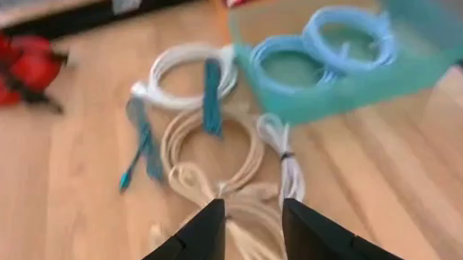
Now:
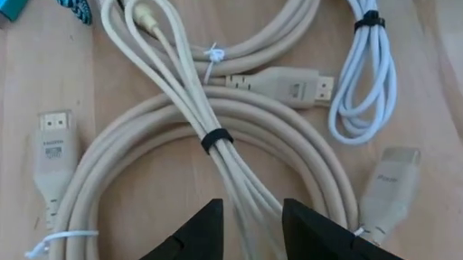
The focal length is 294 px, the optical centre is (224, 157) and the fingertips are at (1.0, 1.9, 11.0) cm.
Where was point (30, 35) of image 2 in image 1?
[135, 195]
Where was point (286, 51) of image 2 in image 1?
[252, 177]
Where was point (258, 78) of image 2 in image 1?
[242, 191]
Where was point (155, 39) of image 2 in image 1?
[194, 186]
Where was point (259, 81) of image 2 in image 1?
[243, 192]
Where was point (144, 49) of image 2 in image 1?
[188, 189]
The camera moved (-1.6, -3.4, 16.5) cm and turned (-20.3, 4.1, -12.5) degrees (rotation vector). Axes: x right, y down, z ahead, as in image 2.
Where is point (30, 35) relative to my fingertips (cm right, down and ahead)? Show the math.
In image 1: (135, 195)
Lens distortion: small
Corrected for the turn = (135, 195) rotated by (20.3, -4.1, 12.5) degrees = (114, 66)
Parallax in x = 114 − 30 = 84 px
Pixels from centre = 114 − 224 = -110 px
Depth = (focal length × move right − pixels from centre × move ahead) / parallax = (294 × (-1.6) − (-110) × 16.5) / 84 = (-470.4 − (-1815)) / 84 = 1344.6 / 84 = 16.0 cm
Right of the camera ≈ -10.7 cm
Down from the camera ≈ -6.8 cm
From the fingertips = (right, down, depth) − fingertips = (-10.7, -6.8, 16.0) − (1.0, 1.9, 11.0) = (-11.7, -8.7, 5.0) cm
If I closed now, would that point be between the fingertips? no
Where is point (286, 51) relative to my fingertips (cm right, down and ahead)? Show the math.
In image 1: (252, 177)
Lens distortion: small
Corrected for the turn = (252, 177) rotated by (20.3, -4.1, 12.5) degrees = (238, 75)
Parallax in x = 238 − 286 = -48 px
Pixels from centre = 238 − 224 = 14 px
Depth = (focal length × move right − pixels from centre × move ahead) / parallax = (294 × (-1.6) − 14 × 16.5) / (-48) = (-470.4 − 231) / (-48) = -701.4 / (-48) = 14.6 cm
Right of the camera = (x − centre x) × depth / focal length = (286 − 224) × 14.6 / 294 = 3.1 cm
Down from the camera = (y − centre y) × depth / focal length = (51 − 157) × 14.6 / 294 = -5.3 cm
From the fingertips = (right, down, depth) − fingertips = (3.1, -5.3, 14.6) − (1.0, 1.9, 11.0) = (2.1, -7.2, 3.6) cm
If I closed now, would that point be between the fingertips? no
